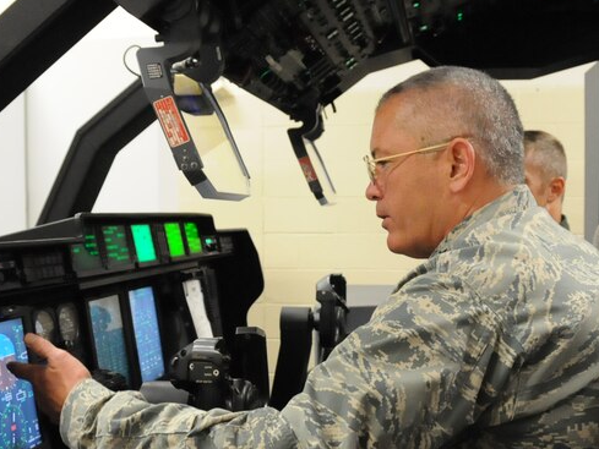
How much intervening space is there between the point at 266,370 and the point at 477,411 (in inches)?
53.8

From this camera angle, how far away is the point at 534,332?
37.5 inches

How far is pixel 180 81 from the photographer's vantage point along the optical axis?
138 cm

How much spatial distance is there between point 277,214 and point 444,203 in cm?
254

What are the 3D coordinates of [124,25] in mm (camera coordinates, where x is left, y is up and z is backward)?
(876, 996, -3932)

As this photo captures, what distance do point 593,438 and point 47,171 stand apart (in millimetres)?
3244

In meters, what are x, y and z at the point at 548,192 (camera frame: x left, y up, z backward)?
(-0.79, 0.10, -2.44)

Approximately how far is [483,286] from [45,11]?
0.91 metres

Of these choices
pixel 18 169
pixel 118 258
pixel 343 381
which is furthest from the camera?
pixel 18 169

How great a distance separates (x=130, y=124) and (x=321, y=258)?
1460 millimetres

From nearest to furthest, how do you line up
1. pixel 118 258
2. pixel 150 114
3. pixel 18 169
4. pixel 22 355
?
pixel 22 355, pixel 118 258, pixel 150 114, pixel 18 169

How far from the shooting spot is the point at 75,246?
1685mm

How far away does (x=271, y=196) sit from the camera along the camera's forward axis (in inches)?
146

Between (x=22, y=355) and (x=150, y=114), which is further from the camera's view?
(x=150, y=114)

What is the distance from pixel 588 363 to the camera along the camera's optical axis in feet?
3.21

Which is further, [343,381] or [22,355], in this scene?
[22,355]

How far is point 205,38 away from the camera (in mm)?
1342

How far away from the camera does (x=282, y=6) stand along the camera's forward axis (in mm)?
1631

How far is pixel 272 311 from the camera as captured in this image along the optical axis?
373 centimetres

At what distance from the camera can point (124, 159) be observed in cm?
380

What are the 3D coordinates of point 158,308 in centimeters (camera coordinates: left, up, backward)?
(42, -25, -228)

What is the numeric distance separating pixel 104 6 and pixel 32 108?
254cm
